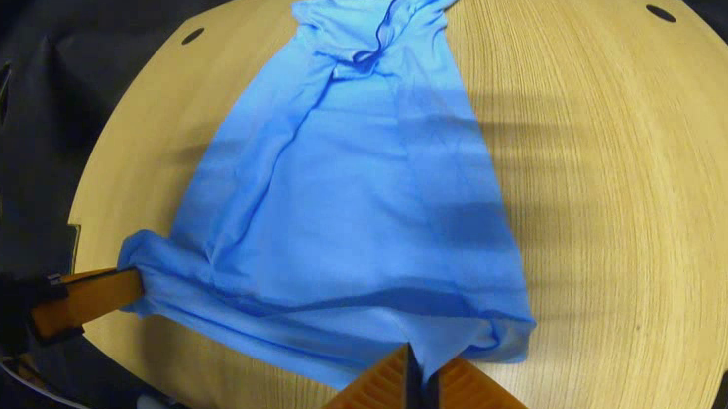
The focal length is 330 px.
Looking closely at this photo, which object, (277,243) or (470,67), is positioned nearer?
(277,243)

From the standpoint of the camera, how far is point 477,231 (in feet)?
0.630

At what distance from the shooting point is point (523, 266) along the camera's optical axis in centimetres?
17.9

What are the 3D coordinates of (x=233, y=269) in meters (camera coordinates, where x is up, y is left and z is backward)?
(-0.055, 0.103, -0.227)

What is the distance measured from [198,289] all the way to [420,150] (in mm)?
214

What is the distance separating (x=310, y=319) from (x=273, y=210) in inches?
3.86

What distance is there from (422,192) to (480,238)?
0.176ft

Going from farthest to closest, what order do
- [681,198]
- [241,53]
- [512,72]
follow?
[241,53] → [512,72] → [681,198]

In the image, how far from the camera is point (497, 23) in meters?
0.287

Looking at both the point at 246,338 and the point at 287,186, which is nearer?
the point at 246,338

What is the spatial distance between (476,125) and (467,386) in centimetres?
20.3

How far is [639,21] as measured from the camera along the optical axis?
0.809 feet

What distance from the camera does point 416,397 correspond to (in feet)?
0.324

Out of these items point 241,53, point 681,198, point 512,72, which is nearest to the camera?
point 681,198

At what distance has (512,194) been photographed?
202mm

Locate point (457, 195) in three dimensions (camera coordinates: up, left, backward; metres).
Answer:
(0.007, -0.062, -0.207)

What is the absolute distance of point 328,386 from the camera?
0.599 ft

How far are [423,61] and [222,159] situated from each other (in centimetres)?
21.6

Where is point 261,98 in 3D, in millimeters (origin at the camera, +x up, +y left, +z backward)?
(123, 109, -301)

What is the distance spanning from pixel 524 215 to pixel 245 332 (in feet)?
0.708

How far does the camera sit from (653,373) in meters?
0.116

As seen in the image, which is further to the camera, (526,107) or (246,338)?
(526,107)

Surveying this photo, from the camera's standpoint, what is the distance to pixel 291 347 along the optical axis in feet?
0.610
